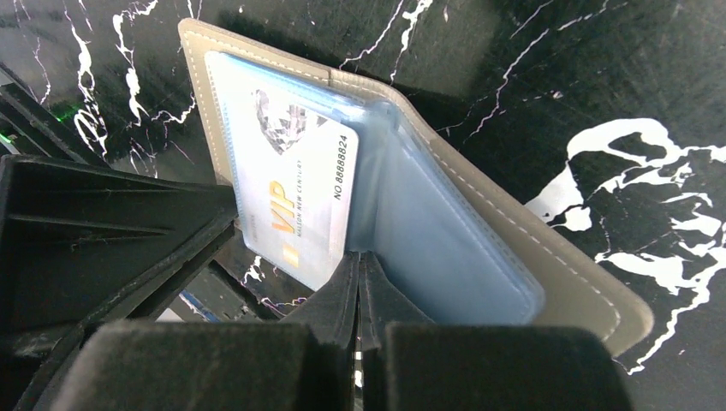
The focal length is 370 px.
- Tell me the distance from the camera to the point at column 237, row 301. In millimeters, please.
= 271
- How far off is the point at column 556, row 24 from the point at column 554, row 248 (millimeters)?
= 63
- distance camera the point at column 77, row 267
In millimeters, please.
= 123
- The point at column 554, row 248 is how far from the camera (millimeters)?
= 112
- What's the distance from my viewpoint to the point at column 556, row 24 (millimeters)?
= 80
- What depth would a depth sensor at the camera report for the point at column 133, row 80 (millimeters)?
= 172
